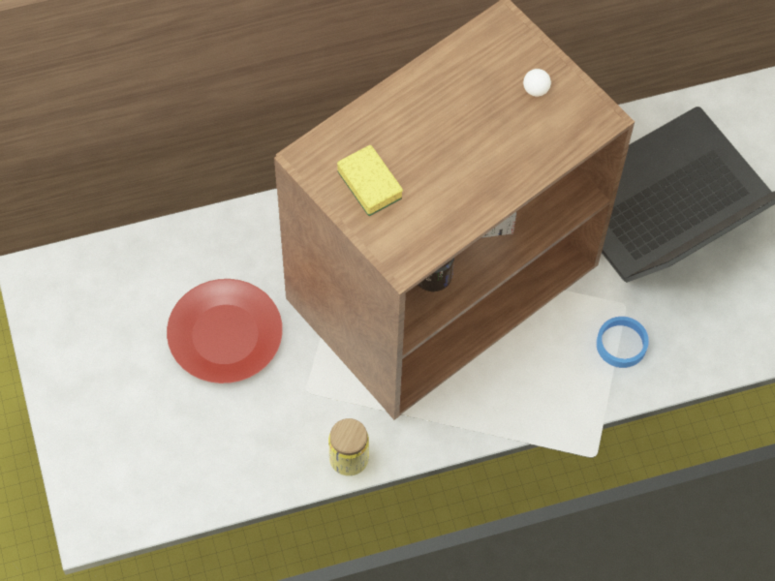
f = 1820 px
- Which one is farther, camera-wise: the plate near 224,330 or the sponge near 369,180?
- The plate
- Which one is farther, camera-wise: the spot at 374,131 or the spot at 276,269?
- The spot at 276,269
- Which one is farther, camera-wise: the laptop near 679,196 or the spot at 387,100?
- The laptop near 679,196
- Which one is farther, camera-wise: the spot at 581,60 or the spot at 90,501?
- The spot at 581,60
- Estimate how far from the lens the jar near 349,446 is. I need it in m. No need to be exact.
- About 3.1 metres
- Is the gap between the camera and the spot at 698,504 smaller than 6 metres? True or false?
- True
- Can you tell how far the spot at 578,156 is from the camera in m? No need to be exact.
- About 2.9 metres
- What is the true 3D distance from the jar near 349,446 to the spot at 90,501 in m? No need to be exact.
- About 0.5 metres
